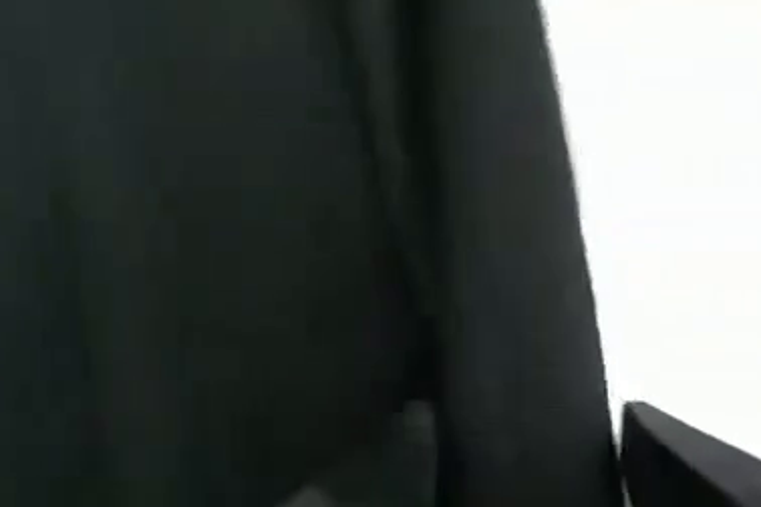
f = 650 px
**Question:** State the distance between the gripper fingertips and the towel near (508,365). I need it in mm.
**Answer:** 16

